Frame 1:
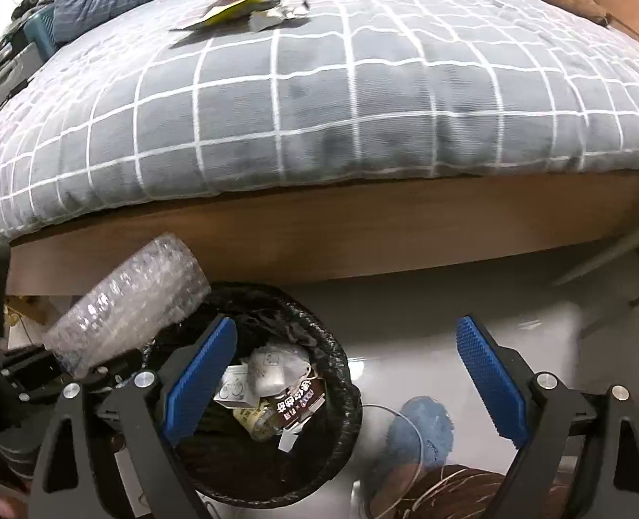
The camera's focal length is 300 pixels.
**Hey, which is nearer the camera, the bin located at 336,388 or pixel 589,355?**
Going with the bin located at 336,388.

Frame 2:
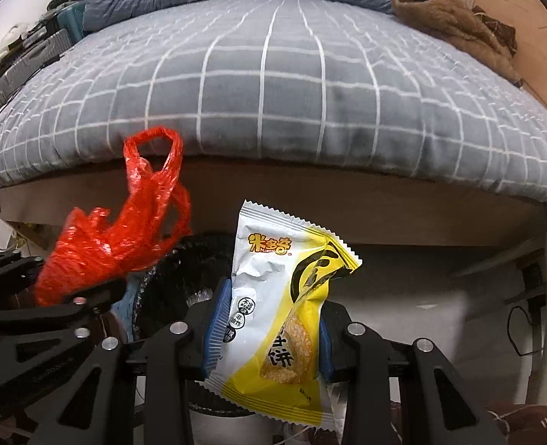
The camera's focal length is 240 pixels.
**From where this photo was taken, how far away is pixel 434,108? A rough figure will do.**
Depth: 160mm.

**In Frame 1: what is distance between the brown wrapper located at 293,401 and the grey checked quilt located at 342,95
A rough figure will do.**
Roughly 422mm.

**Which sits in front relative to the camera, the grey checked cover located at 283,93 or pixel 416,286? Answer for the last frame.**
The grey checked cover located at 283,93, by the look of it.

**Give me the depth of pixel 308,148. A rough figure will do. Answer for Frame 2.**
I'd estimate 183mm.

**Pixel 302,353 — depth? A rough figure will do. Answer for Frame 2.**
Maybe 83mm.

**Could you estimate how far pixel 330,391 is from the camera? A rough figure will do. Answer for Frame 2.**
I'd estimate 71mm.

